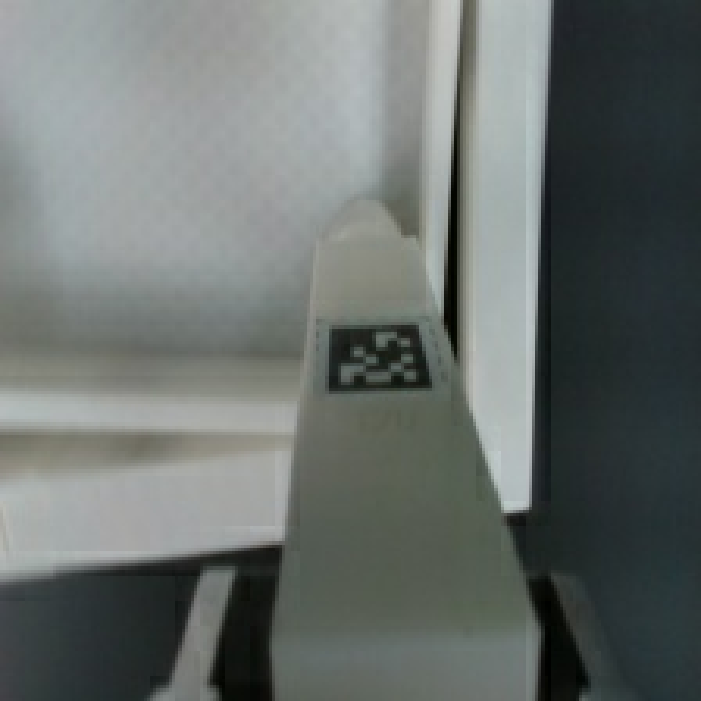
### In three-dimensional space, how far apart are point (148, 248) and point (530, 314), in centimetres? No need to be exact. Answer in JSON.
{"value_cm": 14}

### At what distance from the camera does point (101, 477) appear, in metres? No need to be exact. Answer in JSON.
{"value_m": 0.17}

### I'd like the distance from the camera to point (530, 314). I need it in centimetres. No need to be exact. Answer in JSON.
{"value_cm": 16}

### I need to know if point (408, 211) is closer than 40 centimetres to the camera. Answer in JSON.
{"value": true}

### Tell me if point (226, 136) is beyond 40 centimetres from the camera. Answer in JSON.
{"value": false}

